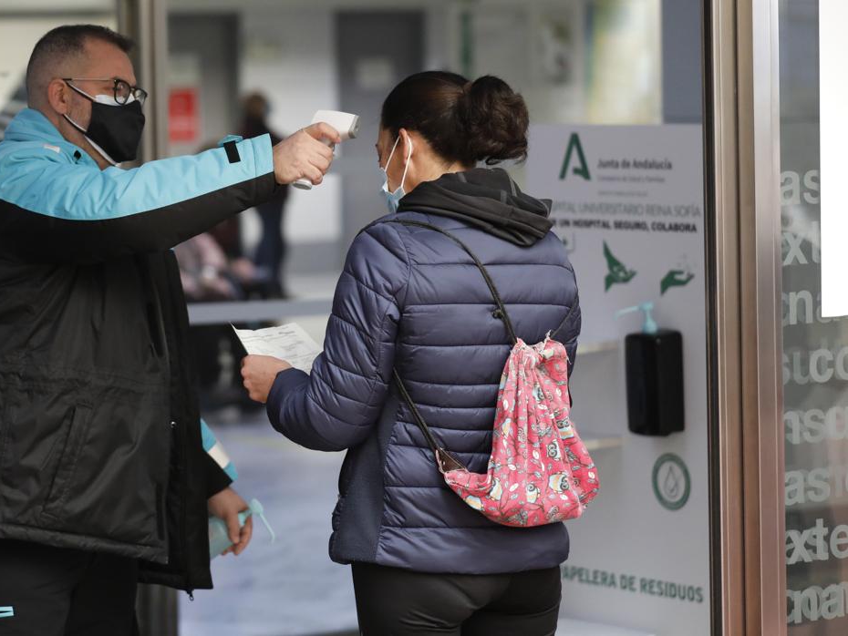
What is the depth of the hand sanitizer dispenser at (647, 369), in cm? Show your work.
Opposite edges: (648, 302), (659, 436)
Actual size ≈ 40.3 cm
Size in pixels = √((659 − 648)² + (436 − 302)²) = 134 px
Focal length ≈ 2670 px
Distance = focal length × actual size ÷ size in pixels = 2670 × 40.3 ÷ 134 = 803.0 cm
